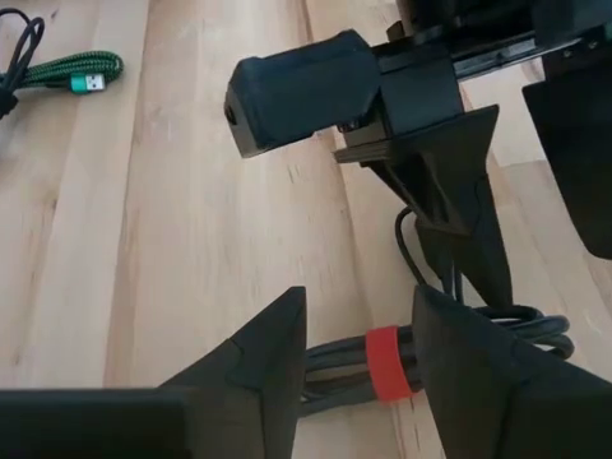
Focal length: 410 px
Q: From the hand camera, give the red strap at column 390, row 381's vertical offset from the gripper centerline. A rough figure will do.
A: Down 57mm.
Q: Which way is the red strap at column 390, row 381, left or right of the gripper jaws?
A: Right.
Q: how far forward must the claw go to be level with the red strap at column 390, row 381
A rough figure will do.
A: ~36mm.
